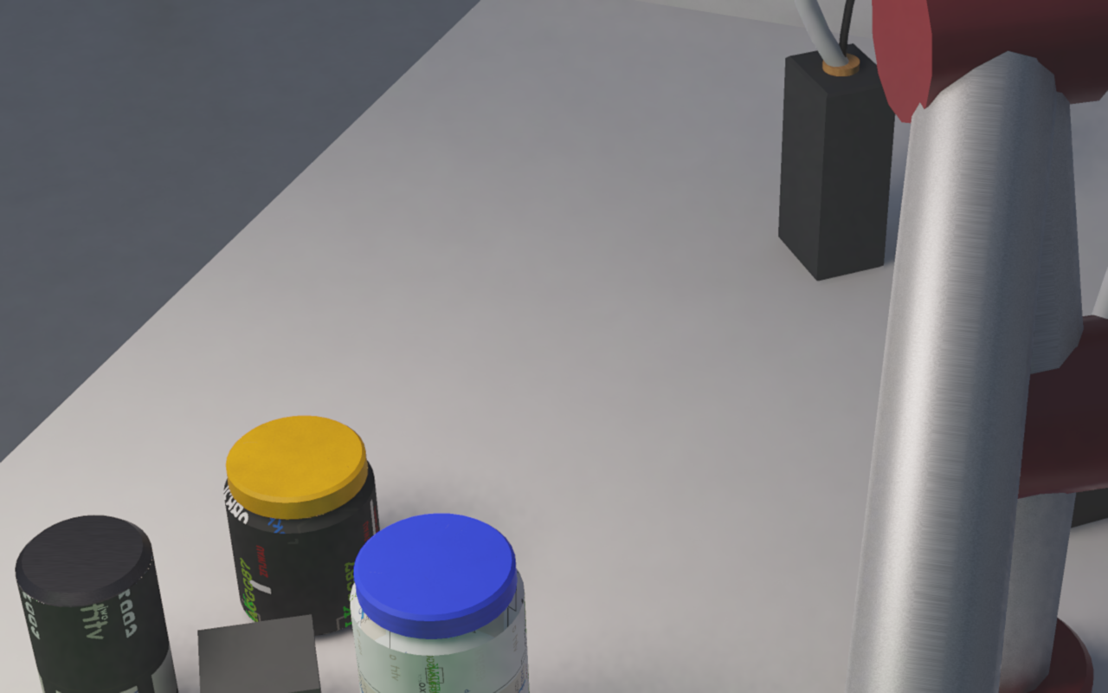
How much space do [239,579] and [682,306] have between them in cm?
39.5

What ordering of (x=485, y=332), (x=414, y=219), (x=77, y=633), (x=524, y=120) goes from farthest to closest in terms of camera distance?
1. (x=524, y=120)
2. (x=414, y=219)
3. (x=485, y=332)
4. (x=77, y=633)

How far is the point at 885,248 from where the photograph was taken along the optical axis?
4.675 ft

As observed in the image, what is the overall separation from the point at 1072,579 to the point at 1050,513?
20.1 centimetres

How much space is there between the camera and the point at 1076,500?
1.161 metres

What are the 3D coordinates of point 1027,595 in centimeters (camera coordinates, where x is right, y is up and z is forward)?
(22.6, -11.9, 97.8)

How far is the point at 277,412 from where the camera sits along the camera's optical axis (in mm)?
1288

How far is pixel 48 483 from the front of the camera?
123.5 cm

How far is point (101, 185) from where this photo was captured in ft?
10.432

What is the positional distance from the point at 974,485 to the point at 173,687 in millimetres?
434

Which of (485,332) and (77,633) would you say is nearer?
(77,633)

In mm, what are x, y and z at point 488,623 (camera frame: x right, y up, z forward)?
(-30, -126, 937)

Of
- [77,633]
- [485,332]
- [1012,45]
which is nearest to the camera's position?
[1012,45]

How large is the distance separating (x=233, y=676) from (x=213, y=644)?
0.027m

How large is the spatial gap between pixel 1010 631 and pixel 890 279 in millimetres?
441

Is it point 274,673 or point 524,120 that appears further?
point 524,120

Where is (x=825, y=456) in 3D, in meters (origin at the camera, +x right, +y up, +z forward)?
(0.164, -0.067, 1.236)

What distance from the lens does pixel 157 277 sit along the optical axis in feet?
9.710

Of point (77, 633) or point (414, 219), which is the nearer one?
point (77, 633)

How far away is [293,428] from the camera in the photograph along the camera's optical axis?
43.72 inches

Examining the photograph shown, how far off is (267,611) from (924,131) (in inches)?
17.68

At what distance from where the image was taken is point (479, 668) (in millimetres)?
943

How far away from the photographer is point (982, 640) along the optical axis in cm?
82.7
